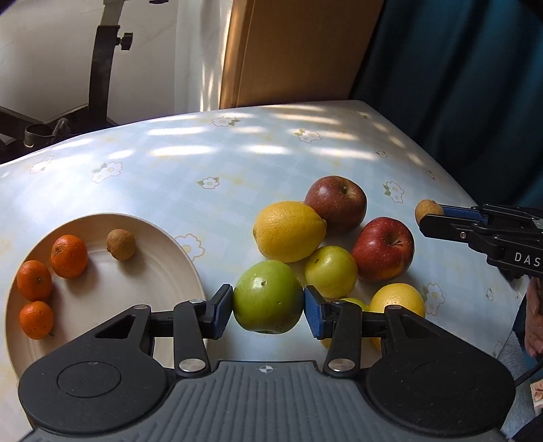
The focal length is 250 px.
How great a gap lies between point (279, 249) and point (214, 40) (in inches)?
20.80

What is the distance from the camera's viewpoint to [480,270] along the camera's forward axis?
29.4cm

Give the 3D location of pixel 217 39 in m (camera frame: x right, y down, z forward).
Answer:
(-0.120, -0.423, 0.437)

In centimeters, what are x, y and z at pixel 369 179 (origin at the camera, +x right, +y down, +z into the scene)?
(15.0, -7.5, 35.6)

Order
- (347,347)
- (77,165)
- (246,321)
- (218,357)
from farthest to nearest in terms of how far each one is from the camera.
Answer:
(77,165)
(218,357)
(246,321)
(347,347)

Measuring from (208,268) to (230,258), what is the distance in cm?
2.4

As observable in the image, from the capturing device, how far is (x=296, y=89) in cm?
48.7

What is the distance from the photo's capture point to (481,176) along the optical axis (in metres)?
0.416

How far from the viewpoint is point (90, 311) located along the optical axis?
167 millimetres

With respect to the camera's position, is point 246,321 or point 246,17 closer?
point 246,321

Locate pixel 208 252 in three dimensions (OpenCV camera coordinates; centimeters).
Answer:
(-5.9, 2.3, 23.4)

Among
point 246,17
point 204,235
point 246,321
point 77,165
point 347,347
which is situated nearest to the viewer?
point 347,347

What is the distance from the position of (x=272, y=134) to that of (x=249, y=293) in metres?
0.307

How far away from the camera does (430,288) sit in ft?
0.845

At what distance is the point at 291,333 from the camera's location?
0.202m

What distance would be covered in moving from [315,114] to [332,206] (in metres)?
0.300

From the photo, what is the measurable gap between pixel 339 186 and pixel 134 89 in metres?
0.974

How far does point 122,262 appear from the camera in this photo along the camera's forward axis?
20.1cm

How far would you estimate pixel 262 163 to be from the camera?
32.7 centimetres

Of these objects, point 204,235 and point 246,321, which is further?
point 204,235

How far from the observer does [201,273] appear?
219 millimetres

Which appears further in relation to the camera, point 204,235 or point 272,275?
point 204,235

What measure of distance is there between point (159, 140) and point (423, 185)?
44.1 centimetres
